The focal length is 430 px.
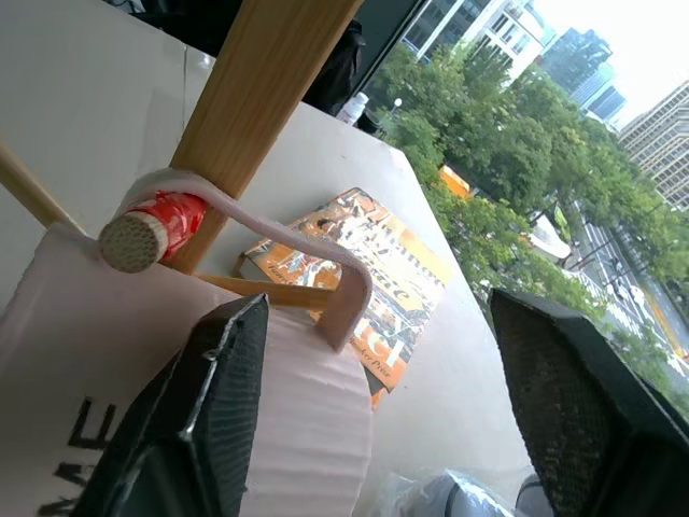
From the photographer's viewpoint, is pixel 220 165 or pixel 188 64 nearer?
pixel 220 165

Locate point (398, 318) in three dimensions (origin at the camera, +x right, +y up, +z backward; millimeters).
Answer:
(57, -58, -408)

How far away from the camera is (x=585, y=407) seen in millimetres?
65

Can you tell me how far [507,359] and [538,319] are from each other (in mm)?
18

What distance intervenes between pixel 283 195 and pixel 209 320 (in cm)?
42.4

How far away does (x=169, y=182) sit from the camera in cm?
10.0

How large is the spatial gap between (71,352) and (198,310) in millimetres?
27

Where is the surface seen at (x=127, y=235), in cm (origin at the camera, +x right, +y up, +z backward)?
(-4.1, 0.4, -8.2)

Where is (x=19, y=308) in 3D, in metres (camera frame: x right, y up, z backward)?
(-0.064, -0.010, -0.084)

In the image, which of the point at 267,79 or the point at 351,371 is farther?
the point at 351,371

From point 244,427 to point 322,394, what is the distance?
0.046 metres

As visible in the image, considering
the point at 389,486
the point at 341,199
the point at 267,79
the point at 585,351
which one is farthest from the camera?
the point at 341,199

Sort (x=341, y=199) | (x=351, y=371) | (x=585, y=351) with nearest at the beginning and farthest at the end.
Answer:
(x=585, y=351)
(x=351, y=371)
(x=341, y=199)

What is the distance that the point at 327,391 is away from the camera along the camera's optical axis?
0.415 feet

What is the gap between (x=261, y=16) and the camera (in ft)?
0.288

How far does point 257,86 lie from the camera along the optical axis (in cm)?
9.6

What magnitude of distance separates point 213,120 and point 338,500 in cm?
10.6

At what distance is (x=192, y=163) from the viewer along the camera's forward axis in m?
0.108

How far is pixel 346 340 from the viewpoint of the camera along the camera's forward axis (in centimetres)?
13.7

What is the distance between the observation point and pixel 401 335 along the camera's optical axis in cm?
38.7

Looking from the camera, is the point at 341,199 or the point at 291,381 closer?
the point at 291,381

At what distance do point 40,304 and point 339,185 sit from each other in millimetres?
535

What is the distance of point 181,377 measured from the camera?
0.067 m
